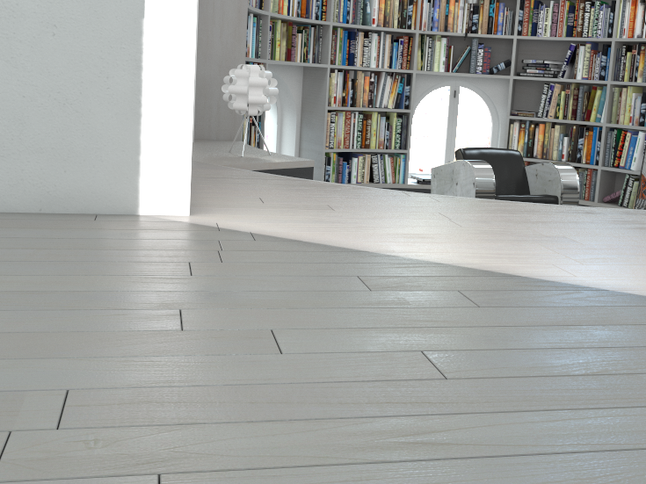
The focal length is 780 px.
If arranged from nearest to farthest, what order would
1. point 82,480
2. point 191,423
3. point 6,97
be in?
1. point 82,480
2. point 191,423
3. point 6,97

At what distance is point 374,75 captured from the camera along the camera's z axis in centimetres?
731

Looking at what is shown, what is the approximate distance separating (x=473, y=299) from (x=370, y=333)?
1.22 feet

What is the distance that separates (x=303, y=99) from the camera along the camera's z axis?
725 centimetres

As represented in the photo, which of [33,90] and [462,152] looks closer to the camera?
[33,90]

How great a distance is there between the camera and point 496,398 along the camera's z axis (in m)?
1.24

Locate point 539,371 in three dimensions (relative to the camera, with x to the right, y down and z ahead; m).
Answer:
(0.38, 0.22, 1.37)

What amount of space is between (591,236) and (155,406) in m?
1.90

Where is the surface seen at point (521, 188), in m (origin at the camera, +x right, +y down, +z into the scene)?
(1.48, -0.40, 5.78)

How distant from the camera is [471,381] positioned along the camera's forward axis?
1.31m

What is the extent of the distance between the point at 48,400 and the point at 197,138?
4.36 metres

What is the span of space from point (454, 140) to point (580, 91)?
4.54 ft

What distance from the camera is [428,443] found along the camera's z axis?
42.6 inches

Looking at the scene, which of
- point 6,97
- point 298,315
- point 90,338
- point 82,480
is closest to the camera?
point 82,480

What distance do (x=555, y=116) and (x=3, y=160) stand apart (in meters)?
5.89

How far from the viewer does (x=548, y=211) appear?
312cm

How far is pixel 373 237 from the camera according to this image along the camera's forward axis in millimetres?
2411

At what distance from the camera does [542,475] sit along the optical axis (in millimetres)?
1011

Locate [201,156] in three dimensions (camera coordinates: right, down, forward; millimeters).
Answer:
(-675, -475, 4313)

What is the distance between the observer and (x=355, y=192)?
3312mm

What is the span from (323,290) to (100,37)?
119 centimetres

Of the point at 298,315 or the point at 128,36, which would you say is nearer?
the point at 298,315

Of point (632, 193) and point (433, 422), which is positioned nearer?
point (433, 422)
